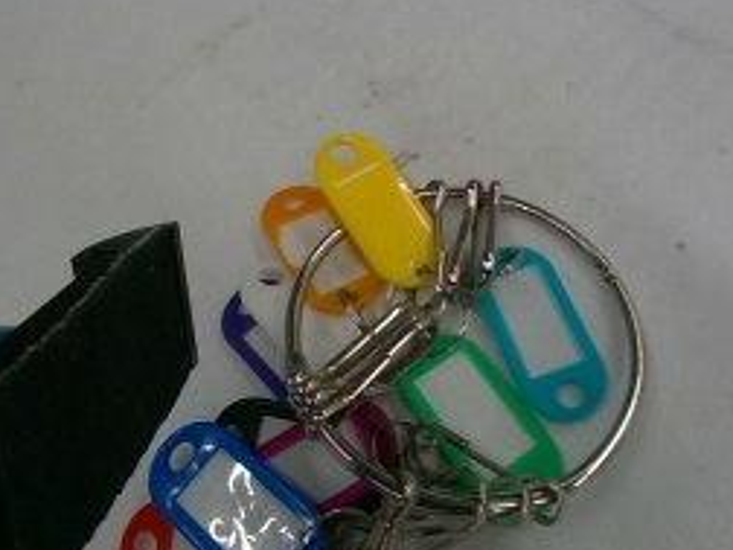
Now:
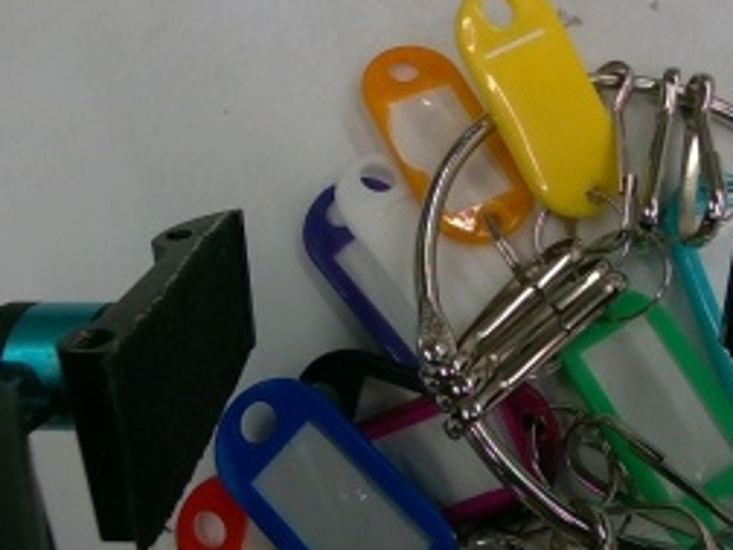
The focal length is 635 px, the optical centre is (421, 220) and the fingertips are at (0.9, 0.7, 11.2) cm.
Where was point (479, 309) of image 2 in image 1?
[335, 354]
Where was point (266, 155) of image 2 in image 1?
[196, 272]
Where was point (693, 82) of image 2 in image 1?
[489, 187]
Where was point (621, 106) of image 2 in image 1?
[439, 208]
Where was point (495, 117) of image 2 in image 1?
[346, 224]
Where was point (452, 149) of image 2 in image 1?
[316, 247]
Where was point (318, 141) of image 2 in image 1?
[234, 259]
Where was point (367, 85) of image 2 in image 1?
[266, 215]
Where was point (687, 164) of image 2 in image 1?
[486, 241]
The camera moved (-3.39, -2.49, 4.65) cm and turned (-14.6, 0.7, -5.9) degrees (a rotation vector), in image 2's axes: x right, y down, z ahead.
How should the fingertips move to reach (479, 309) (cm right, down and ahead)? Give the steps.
In image 1: (335, 354)
Lens distortion: small
Without the rotation = (335, 354) rotated by (14.6, -0.7, 5.9) degrees = (324, 181)
Disparity in x = 324 - 479 = -155 px
Pixels from centre = 324 - 421 = -97 px
Depth = (focal length · move right - pixels from centre · move ahead) / disparity = (635 · (-3.39) - (-97) · 4.65) / (-155) = (-2152.65 - (-451.05)) / (-155) = -1701.6 / (-155) = 11.0 cm
Right of the camera = (x - centre x) · depth / focal length = (479 - 421) · 11.0 / 635 = 1.0 cm
Down from the camera = (y - centre y) · depth / focal length = (309 - 220) · 11.0 / 635 = 1.5 cm
Offset = (right, down, depth) - fingertips = (1.0, 1.5, 11.0) - (0.9, 0.7, 11.2) = (0.1, 0.8, -0.2) cm
Between the fingers? yes
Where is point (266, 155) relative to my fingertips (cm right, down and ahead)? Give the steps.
In image 1: (196, 272)
Lens distortion: small
Without the rotation = (196, 272) rotated by (14.6, -0.7, 5.9) degrees = (188, 85)
Disparity in x = 188 - 266 = -78 px
Pixels from centre = 188 - 421 = -233 px
Depth = (focal length · move right - pixels from centre · move ahead) / disparity = (635 · (-3.39) - (-233) · 4.65) / (-78) = (-2152.65 - (-1083.45)) / (-78) = -1069.2 / (-78) = 13.7 cm
Right of the camera = (x - centre x) · depth / focal length = (266 - 421) · 13.7 / 635 = -3.3 cm
Down from the camera = (y - centre y) · depth / focal length = (155 - 220) · 13.7 / 635 = -1.4 cm
Offset = (right, down, depth) - fingertips = (-3.3, -1.4, 13.7) - (0.9, 0.7, 11.2) = (-4.2, -2.1, 2.5) cm
Between the fingers? no
